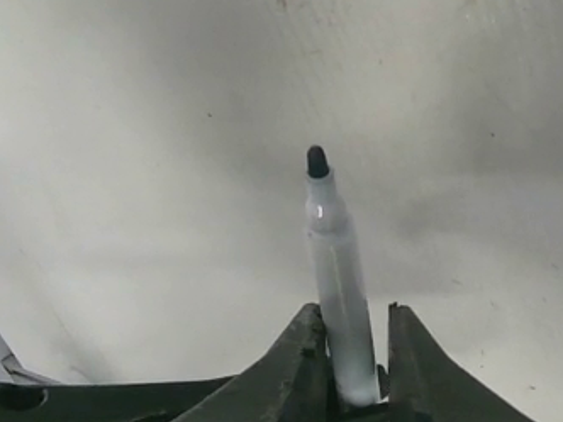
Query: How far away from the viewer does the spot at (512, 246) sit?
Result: 15.3 cm
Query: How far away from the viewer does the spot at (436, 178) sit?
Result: 16.0 cm
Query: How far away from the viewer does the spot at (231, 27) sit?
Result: 18.9 cm
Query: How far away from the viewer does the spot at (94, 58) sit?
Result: 25.4 cm
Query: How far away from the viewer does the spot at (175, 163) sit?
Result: 25.0 cm
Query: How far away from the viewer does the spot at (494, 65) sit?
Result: 13.4 cm
